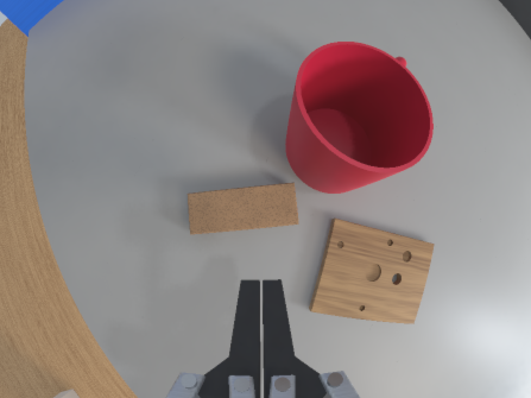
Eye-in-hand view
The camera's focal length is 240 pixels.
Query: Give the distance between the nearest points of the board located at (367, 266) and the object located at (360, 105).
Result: around 0.020 m
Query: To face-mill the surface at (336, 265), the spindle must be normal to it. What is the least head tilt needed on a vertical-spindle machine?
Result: around 0°
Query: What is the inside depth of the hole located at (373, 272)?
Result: around 0.003 m
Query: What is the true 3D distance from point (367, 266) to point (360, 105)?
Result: around 0.132 m
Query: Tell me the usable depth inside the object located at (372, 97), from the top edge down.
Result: around 0.081 m
